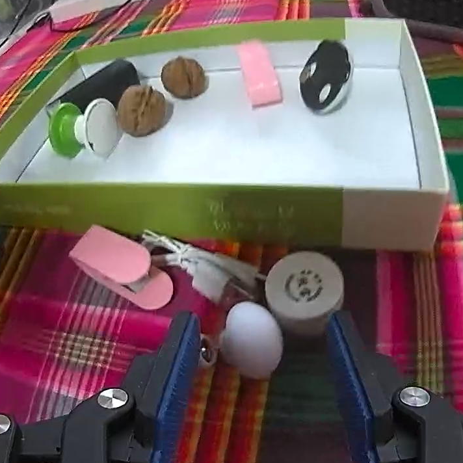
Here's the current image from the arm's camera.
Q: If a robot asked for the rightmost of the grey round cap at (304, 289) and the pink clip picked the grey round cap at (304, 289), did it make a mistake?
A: No.
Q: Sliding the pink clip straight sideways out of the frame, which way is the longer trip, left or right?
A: Right.
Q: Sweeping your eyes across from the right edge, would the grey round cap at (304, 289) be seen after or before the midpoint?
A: Before.
